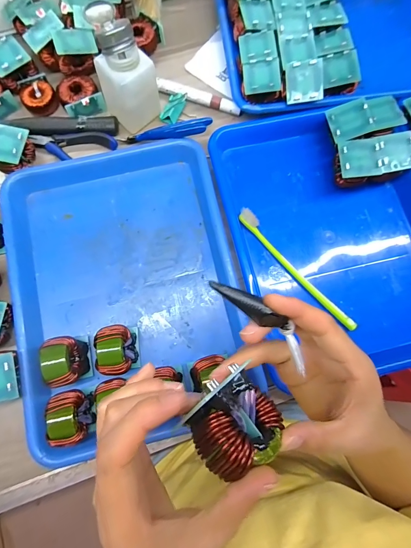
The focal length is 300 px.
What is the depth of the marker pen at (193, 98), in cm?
40.7
